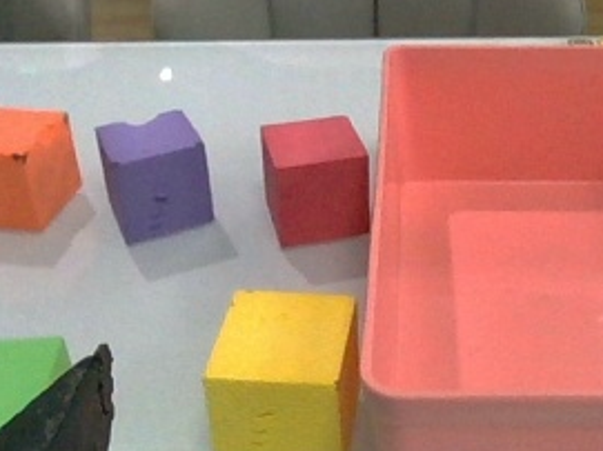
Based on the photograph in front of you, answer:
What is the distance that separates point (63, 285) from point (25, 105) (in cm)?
28.3

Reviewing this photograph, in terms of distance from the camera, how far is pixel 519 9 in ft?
3.192

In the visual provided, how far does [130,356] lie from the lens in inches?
19.85

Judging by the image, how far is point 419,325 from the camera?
507mm

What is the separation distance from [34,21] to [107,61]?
8.72 inches

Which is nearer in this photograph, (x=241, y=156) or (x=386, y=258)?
(x=386, y=258)

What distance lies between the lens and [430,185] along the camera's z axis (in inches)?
24.76

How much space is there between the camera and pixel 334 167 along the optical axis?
55.0cm

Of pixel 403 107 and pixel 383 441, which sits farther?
pixel 403 107

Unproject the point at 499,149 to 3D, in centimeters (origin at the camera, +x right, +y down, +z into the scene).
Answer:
(13.9, -5.3, 61.4)

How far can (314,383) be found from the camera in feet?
1.257

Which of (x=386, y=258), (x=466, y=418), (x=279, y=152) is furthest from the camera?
(x=279, y=152)

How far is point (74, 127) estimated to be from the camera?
0.745 m

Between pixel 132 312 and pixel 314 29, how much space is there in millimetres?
609

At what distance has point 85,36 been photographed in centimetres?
102.8

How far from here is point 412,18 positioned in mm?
1036

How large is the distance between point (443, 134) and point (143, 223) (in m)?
0.212

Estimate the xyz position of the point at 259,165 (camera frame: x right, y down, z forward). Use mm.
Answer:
(-31, -46, 675)

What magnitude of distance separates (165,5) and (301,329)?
65.4 cm

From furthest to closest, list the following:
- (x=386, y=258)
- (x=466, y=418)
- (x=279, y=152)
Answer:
(x=279, y=152), (x=386, y=258), (x=466, y=418)

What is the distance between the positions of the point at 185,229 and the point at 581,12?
57.4 cm

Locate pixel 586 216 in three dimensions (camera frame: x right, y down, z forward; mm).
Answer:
(191, -6, 584)
